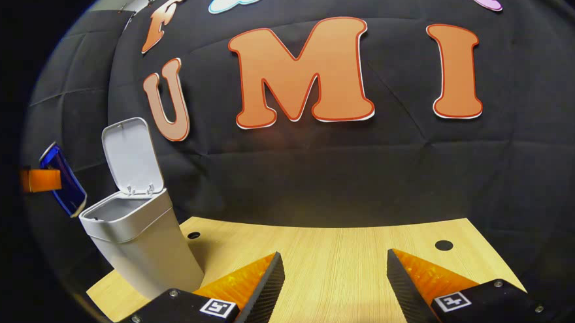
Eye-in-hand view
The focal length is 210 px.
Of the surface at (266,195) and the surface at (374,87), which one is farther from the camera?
surface at (266,195)
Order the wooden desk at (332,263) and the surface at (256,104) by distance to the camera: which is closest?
wooden desk at (332,263)
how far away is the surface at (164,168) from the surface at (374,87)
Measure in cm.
81.1
